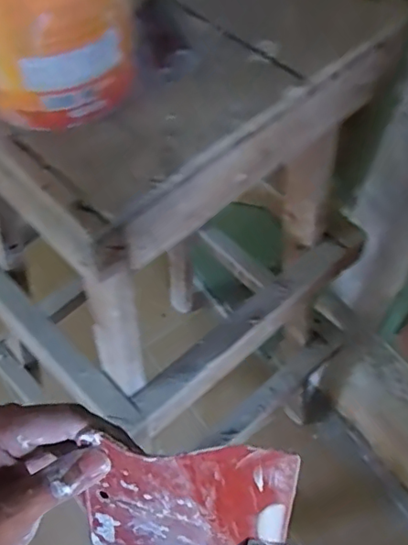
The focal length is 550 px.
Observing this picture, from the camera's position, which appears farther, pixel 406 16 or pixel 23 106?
pixel 406 16

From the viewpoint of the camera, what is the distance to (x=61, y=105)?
0.470 m

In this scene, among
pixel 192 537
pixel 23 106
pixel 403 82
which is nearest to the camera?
pixel 192 537

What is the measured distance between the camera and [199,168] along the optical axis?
1.575 feet

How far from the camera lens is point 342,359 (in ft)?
4.117

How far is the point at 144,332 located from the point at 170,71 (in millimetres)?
1210

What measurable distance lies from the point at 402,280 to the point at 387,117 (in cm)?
28.9

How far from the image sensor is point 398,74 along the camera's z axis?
792mm

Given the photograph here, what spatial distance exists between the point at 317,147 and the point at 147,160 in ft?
0.997

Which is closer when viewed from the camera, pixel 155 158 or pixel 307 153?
pixel 155 158

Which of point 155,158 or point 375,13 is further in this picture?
point 375,13

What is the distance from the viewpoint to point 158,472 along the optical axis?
257 millimetres

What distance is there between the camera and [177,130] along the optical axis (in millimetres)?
492

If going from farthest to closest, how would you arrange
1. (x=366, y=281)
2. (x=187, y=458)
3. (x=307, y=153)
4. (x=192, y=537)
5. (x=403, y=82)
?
(x=366, y=281)
(x=403, y=82)
(x=307, y=153)
(x=192, y=537)
(x=187, y=458)

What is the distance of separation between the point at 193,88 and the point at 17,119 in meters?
0.158

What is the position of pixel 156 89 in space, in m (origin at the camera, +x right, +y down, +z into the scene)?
(-0.044, -0.161, 0.506)

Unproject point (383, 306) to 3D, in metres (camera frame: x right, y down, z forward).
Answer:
(0.329, 0.066, 1.059)

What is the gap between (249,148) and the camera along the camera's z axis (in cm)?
51.0

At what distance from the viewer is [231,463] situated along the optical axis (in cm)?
24.0

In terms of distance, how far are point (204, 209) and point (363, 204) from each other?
0.533 meters

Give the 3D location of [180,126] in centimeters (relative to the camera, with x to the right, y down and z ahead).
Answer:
(-2.2, -12.5, 49.5)

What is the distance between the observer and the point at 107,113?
0.497m

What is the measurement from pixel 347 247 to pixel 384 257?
0.212 m
